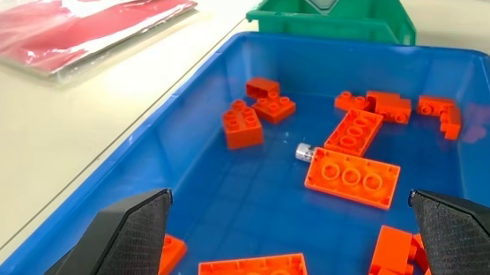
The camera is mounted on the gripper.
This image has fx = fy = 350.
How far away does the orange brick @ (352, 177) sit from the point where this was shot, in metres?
Around 0.240 m.
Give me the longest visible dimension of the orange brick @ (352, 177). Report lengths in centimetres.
Around 5.9 cm long.
